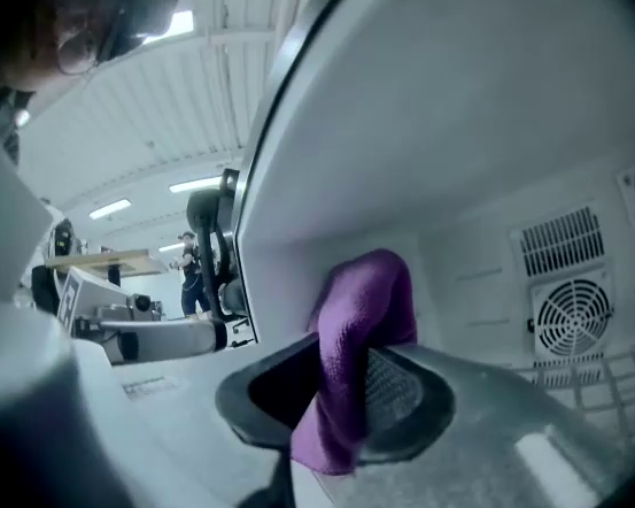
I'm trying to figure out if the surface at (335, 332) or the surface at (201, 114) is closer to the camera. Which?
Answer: The surface at (335, 332).
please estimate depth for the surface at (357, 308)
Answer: 3.4 in.
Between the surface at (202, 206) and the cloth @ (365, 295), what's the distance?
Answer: 19.3 in.
